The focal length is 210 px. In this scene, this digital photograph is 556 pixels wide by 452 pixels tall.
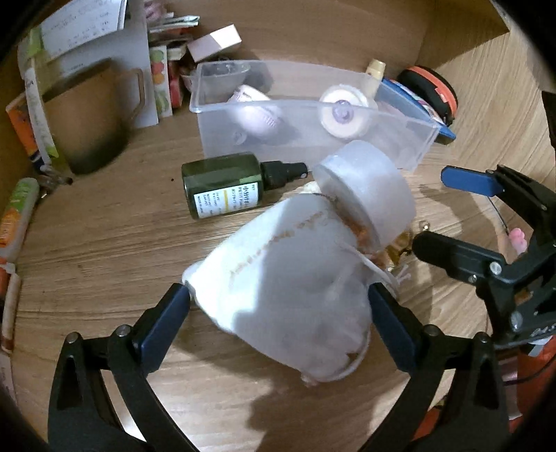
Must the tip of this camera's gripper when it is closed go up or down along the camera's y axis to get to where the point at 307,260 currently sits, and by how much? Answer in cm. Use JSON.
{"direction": "up", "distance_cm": 1.8}

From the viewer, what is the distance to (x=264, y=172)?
145mm

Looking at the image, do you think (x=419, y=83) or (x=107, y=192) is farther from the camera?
(x=419, y=83)

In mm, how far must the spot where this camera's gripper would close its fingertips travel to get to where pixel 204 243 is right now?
56

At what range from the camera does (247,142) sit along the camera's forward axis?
0.511ft

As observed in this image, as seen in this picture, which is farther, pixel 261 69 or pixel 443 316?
pixel 261 69

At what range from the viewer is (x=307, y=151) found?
7.09 inches

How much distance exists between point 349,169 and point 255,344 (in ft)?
0.30

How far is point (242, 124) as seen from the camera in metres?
0.14

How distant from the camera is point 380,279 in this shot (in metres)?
0.11

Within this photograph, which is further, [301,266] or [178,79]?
[178,79]

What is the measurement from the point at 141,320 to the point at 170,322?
0.01 meters

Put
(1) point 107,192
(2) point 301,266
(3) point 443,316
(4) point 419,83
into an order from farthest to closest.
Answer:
(4) point 419,83, (1) point 107,192, (3) point 443,316, (2) point 301,266

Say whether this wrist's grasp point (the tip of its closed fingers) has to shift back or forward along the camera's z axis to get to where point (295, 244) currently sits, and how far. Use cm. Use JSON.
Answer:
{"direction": "back", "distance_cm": 3.2}

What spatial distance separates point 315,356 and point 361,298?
0.04 metres

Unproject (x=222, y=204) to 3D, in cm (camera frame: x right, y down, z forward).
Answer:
(-3.5, -1.2, 13.5)

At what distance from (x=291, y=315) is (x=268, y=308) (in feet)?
0.04

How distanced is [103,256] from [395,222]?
0.642 ft

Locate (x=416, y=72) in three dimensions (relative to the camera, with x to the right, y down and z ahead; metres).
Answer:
(0.295, -0.321, 0.293)

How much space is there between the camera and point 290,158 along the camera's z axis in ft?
0.60

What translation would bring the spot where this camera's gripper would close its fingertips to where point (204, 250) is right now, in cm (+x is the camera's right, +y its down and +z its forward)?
(-4.9, -1.6, 0.8)

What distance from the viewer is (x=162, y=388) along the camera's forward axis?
8.1 centimetres

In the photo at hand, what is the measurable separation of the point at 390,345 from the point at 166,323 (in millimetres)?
96

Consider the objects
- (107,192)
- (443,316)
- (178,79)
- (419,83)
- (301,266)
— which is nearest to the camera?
(301,266)

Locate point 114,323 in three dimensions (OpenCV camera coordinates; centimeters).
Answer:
(-10.5, 6.4, 9.7)

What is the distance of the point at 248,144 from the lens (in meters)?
0.16

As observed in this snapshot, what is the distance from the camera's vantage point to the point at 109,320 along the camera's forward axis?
0.318 ft
